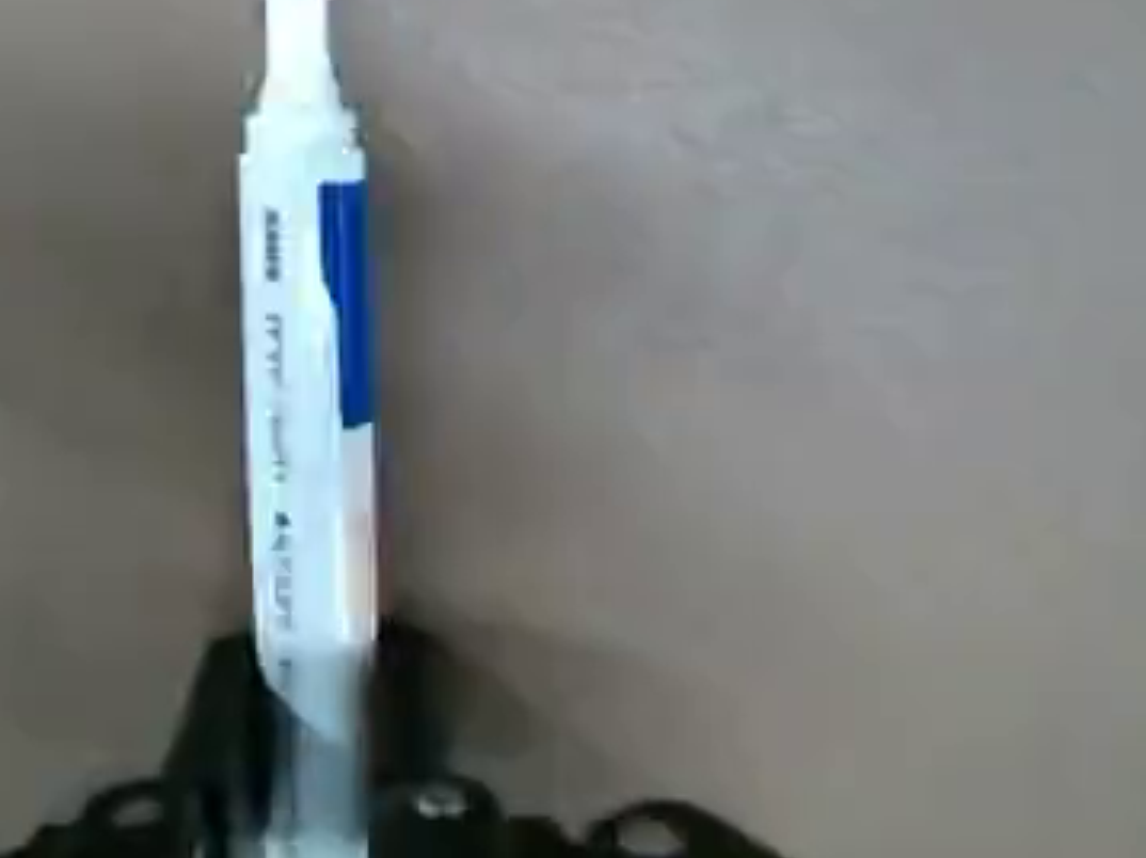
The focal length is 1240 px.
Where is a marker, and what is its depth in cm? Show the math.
Location: (305, 161)
Edge pixels: (247, 475), (371, 472)
Size in pixels = √((371 − 247)² + (475 − 472)²) = 124 px
True size ≈ 1.4 cm
Depth = focal length × true size ÷ size in pixels = 1240 × 1.4 ÷ 124 = 14.0 cm
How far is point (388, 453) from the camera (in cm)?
15.3
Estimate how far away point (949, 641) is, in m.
0.153
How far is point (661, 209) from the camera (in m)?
0.151
